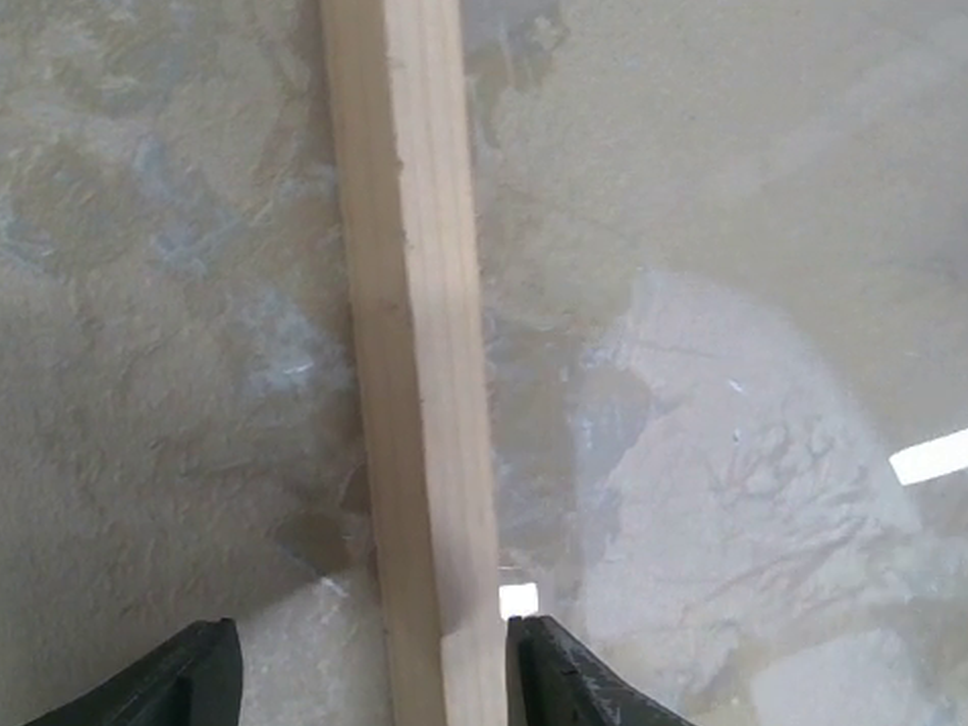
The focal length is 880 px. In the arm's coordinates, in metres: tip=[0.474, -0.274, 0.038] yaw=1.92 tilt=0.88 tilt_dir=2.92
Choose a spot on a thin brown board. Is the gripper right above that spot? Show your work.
Thin brown board: pixel (428, 296)
Where the gripper would land: (318, 608)
Gap right in the image ≈ 0.015 m
Gap up in the image ≈ 0.057 m
Image right, in the arm's axes = (cos(yaw), sin(yaw)) = (cos(1.92), sin(1.92)) = (-0.342, 0.940)
Image up, in the arm's axes = (-sin(yaw), cos(yaw)) = (-0.940, -0.342)
Move = gap right × image right + gap up × image up = 0.015 × (-0.342, 0.940) + 0.057 × (-0.940, -0.342) = (-0.059, -0.005) m
Goal = tip + move = (0.474, -0.274) + (-0.059, -0.005) = (0.415, -0.279) m
Length of the move = √((-0.059)² + (-0.005)²) = 0.059 m
Lined up (within 0.02 m)? 0.059 ≥ 0.02, so no
